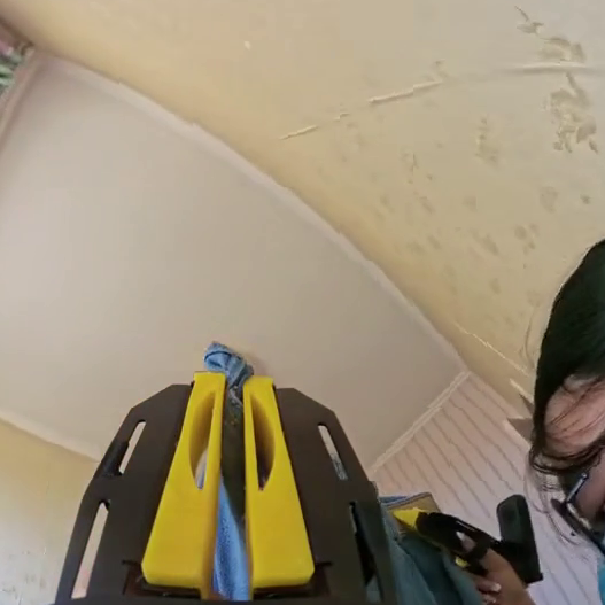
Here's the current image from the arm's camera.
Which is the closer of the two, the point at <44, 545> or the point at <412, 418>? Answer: the point at <44, 545>
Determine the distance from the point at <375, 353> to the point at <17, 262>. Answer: ~2.41 metres
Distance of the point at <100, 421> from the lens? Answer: ~1.96 metres
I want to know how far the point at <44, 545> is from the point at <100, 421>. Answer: ~1.02 metres
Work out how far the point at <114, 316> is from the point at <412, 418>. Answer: ~2.51 metres
